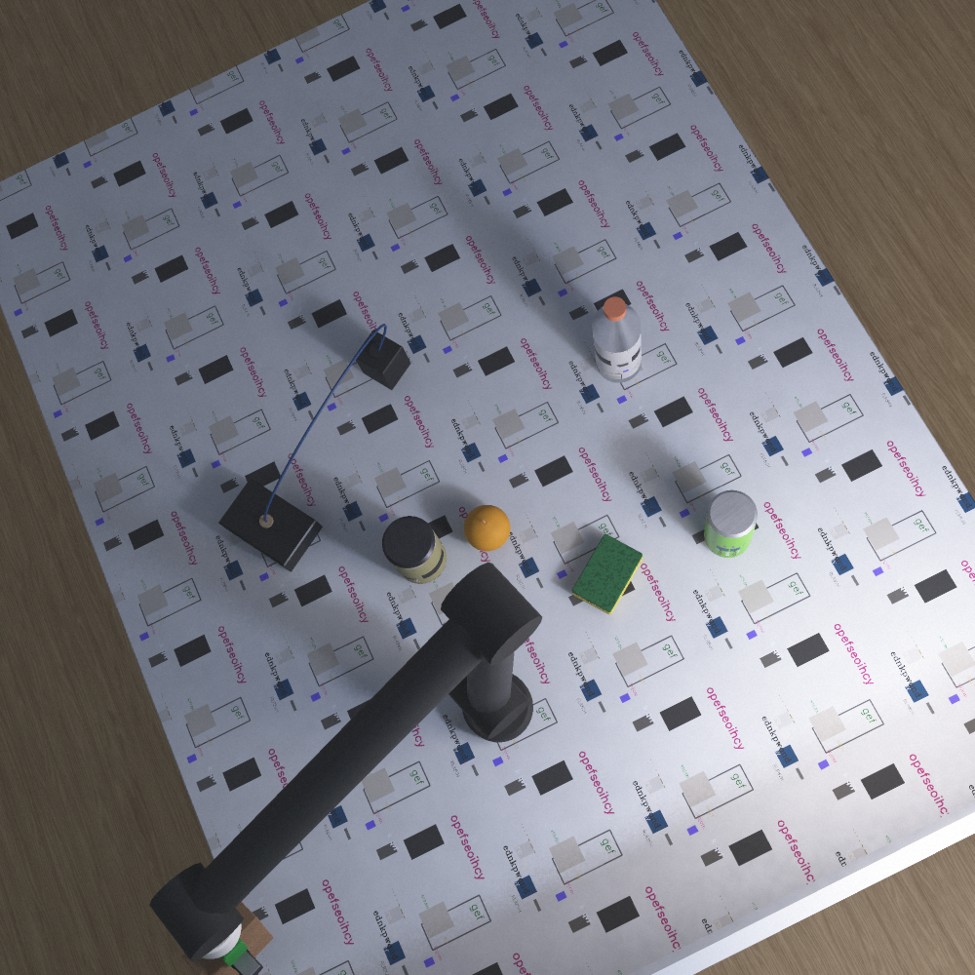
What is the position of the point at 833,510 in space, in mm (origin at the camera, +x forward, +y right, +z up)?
(1813, 486, -32)

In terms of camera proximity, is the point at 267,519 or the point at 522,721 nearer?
the point at 522,721

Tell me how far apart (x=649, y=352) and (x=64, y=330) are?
3.031 feet

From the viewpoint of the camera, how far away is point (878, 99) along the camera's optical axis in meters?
2.860

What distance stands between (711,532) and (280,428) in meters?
0.671

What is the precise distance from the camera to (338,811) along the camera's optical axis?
178.1 cm

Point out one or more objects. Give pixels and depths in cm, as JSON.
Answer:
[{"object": "sponge", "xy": [607, 574], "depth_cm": 180.1}]

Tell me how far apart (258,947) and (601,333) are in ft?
3.081

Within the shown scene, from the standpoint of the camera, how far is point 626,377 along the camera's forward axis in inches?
74.45

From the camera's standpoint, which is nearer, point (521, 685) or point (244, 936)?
point (244, 936)

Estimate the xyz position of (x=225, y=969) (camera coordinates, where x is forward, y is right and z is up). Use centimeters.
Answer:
(166.1, -33.7, -62.1)

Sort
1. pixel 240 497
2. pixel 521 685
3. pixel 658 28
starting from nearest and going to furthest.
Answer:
pixel 521 685, pixel 240 497, pixel 658 28

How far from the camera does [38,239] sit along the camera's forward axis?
6.896ft

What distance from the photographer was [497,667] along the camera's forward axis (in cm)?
144.8

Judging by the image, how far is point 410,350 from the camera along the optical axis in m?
1.963

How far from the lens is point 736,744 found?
5.708 ft

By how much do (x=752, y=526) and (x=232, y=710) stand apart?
0.774 meters

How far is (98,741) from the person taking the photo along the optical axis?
267.2 cm
